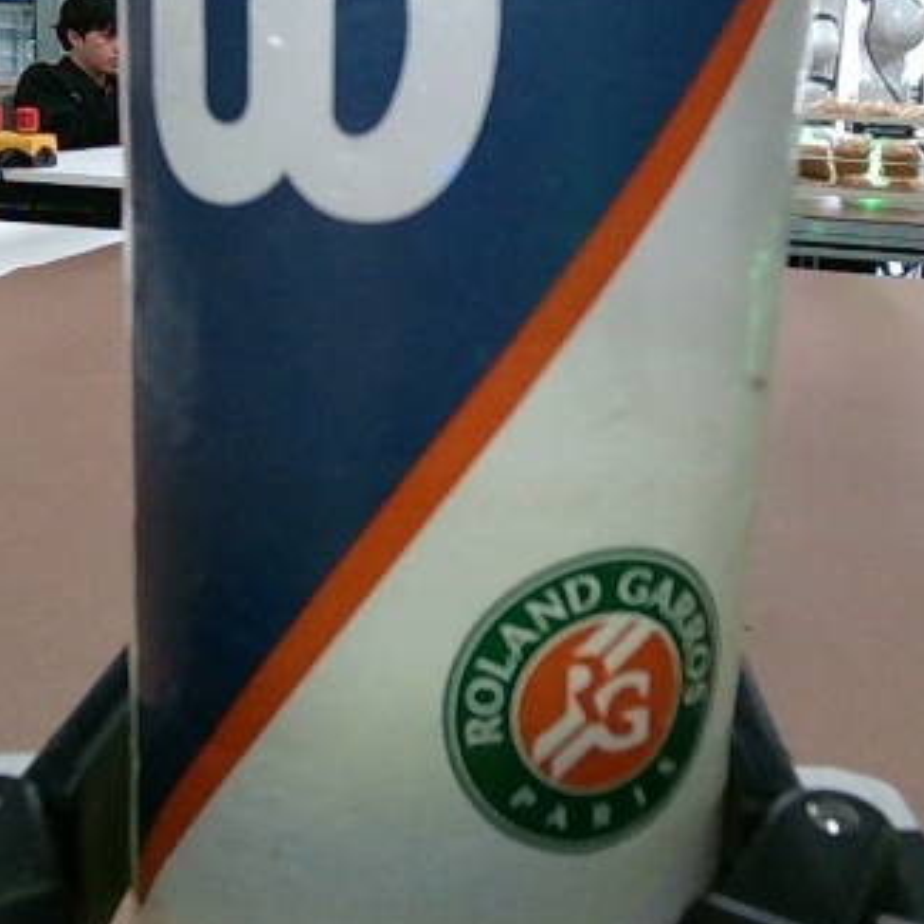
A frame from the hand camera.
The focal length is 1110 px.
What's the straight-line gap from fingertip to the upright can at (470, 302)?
approx. 9.8 cm
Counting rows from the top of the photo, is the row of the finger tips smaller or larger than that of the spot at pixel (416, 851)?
smaller
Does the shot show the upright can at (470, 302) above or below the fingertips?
above
